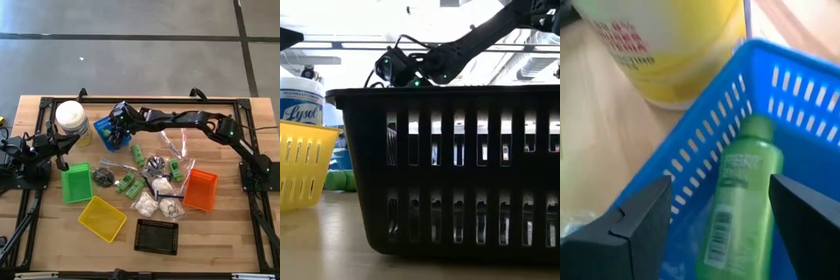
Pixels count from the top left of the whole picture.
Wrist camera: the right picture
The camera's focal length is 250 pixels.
[INFO] left or right from the jaws to the blue basket at <837, 133>: right
[INFO] the blue basket at <837, 133> vertical displacement from gripper boresight, wrist camera: up by 1.1 centimeters
[INFO] remaining TCP advance to the blue basket at <837, 133>: 3.4 centimeters
